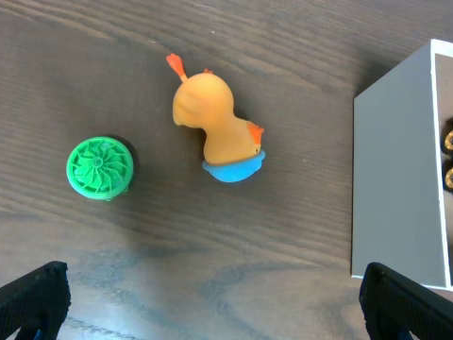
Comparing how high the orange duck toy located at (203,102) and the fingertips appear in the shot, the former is higher.
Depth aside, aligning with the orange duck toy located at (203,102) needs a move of 0.005 m to the left and 0.012 m up.
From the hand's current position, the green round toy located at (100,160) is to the left.
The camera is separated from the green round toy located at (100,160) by 0.244 m.
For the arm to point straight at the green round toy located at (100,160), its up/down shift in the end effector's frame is 0.028 m down.
